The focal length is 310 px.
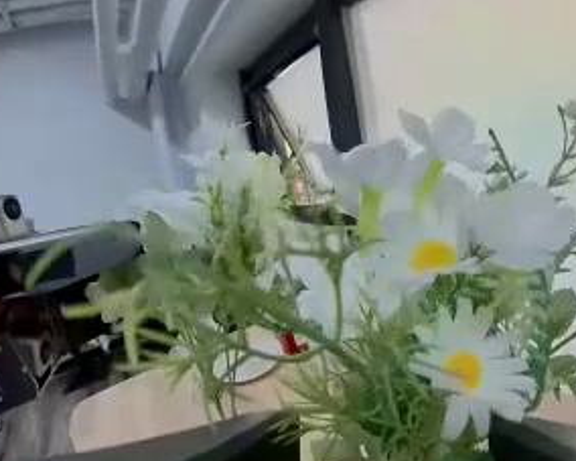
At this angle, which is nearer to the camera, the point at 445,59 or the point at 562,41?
the point at 562,41

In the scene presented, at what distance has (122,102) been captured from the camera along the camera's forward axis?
7.146 feet

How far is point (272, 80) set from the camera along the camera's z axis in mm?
1546

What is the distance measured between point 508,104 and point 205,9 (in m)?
1.32

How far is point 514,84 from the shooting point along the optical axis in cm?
58.7

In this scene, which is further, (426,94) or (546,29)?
(426,94)

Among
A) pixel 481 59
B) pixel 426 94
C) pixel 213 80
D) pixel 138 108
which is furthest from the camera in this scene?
pixel 138 108

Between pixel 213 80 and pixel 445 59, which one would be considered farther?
pixel 213 80

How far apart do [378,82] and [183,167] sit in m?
1.55

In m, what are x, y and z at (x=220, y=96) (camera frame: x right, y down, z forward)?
(-0.397, -0.731, 1.709)

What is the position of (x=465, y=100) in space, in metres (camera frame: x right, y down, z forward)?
(0.468, -0.380, 0.726)

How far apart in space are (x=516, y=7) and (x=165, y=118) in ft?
6.67

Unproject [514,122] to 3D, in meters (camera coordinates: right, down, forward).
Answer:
(0.547, -0.293, 0.614)

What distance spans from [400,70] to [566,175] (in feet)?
2.04

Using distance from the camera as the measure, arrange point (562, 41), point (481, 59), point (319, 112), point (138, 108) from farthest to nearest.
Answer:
point (138, 108)
point (319, 112)
point (481, 59)
point (562, 41)

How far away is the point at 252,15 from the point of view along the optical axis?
1.11 m

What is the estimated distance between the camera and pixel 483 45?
0.63m

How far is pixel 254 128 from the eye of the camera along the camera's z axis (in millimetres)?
1776

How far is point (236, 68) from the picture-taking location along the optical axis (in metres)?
1.64

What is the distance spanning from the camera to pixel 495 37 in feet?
1.95

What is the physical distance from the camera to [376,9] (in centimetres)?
91.3

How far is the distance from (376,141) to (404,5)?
0.47 m

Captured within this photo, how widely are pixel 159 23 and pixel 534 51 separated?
4.979ft
